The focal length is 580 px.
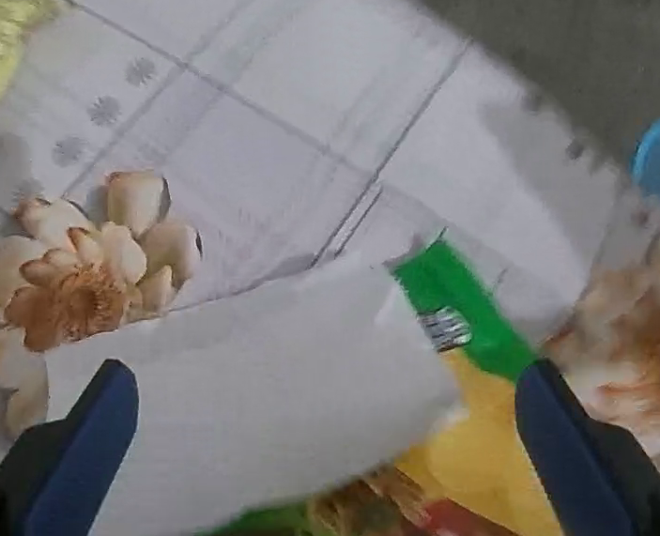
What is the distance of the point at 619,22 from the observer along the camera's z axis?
0.937m

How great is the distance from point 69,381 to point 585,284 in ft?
0.674

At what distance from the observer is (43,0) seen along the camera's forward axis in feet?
0.729

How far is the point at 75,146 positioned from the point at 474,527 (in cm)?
20.6

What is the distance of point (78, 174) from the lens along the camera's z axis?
0.722ft

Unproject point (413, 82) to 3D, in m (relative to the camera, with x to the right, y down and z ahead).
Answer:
(0.038, -0.083, 0.248)

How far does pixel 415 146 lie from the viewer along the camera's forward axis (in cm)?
23.7

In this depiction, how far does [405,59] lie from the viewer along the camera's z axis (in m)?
0.253

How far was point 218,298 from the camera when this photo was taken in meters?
0.211

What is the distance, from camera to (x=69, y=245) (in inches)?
8.29

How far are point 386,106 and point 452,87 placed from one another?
34 mm

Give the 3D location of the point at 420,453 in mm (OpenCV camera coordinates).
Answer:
(24, 50, 149)

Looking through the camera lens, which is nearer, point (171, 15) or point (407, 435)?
point (407, 435)

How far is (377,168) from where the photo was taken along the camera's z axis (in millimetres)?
232

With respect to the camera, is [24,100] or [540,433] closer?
[540,433]

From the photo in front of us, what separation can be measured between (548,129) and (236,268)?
156 millimetres

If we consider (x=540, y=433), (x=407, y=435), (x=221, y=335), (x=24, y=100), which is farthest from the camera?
(x=24, y=100)
